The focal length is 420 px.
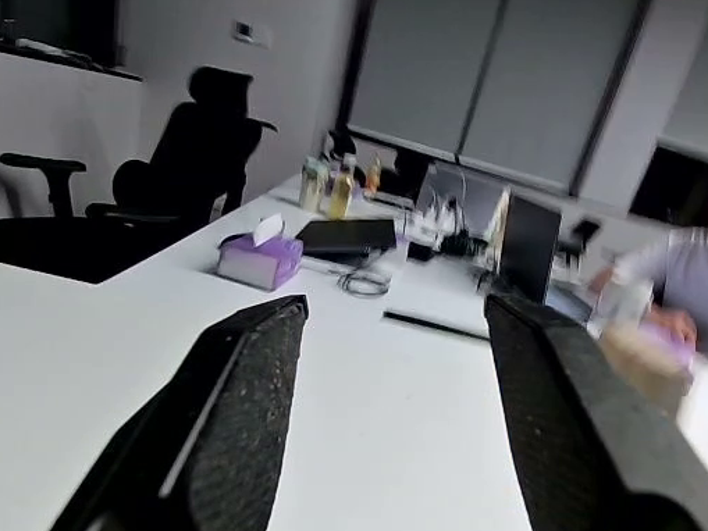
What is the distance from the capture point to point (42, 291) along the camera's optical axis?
0.496 m

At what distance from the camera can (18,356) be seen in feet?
1.280

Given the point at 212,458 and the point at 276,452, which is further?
the point at 276,452

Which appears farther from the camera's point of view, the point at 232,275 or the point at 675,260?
the point at 675,260

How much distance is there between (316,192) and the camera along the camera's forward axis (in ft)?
3.982

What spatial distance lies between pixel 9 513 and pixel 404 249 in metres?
0.790

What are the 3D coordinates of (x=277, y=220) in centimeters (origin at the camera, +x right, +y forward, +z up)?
(-12.5, 70.7, 7.4)

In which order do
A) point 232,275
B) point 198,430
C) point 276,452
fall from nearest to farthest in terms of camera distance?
point 198,430
point 276,452
point 232,275

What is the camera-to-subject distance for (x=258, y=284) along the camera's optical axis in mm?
650

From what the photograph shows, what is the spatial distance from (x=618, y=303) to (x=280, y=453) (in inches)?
32.57

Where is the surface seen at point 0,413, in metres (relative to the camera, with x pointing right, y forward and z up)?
(-0.261, 0.328, -0.110)

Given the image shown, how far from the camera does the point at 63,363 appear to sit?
39.6 cm

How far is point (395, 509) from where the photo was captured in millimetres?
328

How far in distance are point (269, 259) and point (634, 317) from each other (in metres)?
0.653

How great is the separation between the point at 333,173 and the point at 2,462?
102.3cm

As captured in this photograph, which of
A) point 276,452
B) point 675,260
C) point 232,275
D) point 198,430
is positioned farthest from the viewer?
point 675,260

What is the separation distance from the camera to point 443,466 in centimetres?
38.5

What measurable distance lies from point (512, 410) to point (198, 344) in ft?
0.196

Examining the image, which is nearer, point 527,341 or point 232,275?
point 527,341

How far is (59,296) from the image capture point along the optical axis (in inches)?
19.55

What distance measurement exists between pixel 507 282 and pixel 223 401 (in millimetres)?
1084

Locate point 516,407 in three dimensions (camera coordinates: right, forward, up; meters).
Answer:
(0.031, 0.078, -0.027)

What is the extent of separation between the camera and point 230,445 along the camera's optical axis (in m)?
0.063
